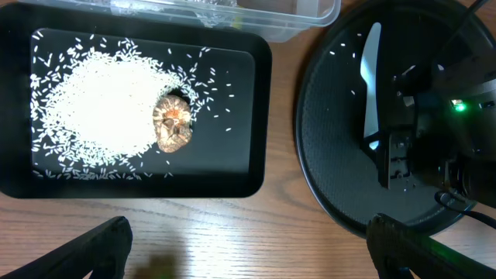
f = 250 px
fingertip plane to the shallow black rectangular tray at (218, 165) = 205 mm
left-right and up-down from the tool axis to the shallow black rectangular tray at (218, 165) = Left: 41 mm, down: 100 mm
